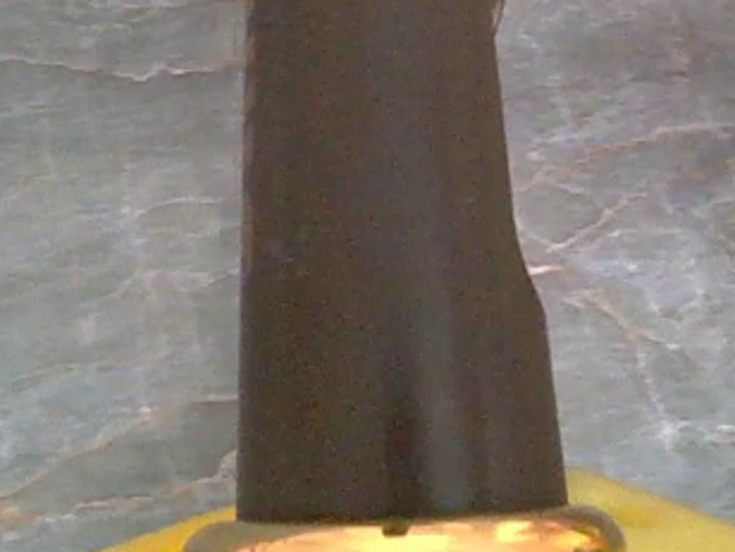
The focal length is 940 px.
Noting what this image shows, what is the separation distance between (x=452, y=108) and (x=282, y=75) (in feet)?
0.04

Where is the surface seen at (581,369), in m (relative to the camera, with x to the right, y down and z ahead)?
(0.051, 0.022, 0.224)

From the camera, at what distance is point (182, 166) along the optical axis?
21.7 cm

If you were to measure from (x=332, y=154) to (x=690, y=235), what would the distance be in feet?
0.62

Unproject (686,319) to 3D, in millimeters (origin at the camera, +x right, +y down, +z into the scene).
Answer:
(78, 10, 231)

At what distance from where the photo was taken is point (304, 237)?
6.5 cm

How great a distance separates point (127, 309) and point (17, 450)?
36 millimetres

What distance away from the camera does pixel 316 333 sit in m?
0.06

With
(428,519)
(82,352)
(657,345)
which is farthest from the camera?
(657,345)

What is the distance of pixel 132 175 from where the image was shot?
0.21 m

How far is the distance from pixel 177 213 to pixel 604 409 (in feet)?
0.36

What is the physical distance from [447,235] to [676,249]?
0.603ft

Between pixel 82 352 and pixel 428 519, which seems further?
pixel 82 352

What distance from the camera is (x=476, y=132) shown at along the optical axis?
0.224ft

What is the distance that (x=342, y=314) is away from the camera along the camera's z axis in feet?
0.21

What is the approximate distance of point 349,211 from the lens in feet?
0.21

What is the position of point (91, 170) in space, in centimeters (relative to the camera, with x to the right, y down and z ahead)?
(-6.3, -2.4, 21.4)

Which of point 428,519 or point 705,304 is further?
point 705,304

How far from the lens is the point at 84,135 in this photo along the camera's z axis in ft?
0.71

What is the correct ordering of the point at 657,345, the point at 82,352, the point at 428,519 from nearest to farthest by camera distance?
the point at 428,519
the point at 82,352
the point at 657,345

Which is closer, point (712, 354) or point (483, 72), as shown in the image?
point (483, 72)

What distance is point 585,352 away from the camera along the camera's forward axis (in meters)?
0.23

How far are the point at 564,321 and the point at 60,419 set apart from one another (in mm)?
116
